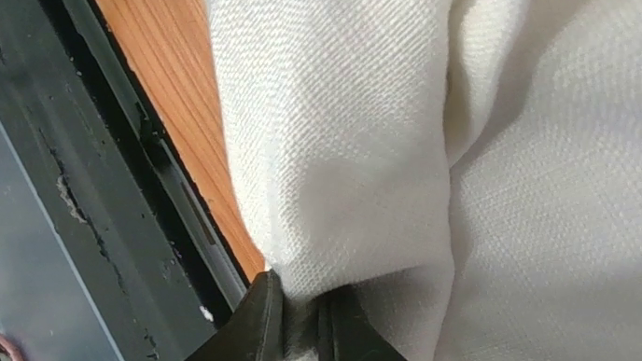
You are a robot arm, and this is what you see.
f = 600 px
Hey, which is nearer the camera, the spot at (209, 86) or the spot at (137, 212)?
Of the spot at (209, 86) and the spot at (137, 212), the shallower in depth is the spot at (209, 86).
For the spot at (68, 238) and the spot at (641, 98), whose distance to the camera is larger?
Of the spot at (68, 238) and the spot at (641, 98), the one sitting further away is the spot at (68, 238).
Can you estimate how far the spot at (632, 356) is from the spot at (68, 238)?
The straight-line distance between the spot at (68, 238) and the spot at (632, 356) is 0.287 metres.
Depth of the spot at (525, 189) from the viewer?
Measured from the camera, the spot at (525, 189) is 0.115 metres away.
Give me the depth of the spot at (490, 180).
From where the picture was taken, the spot at (490, 180) is about 0.120 metres away.
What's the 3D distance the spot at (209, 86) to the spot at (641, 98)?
Measured point to point, the spot at (209, 86) and the spot at (641, 98) are 0.122 metres apart.
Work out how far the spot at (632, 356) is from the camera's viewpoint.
The depth of the spot at (632, 356) is 0.110 metres.
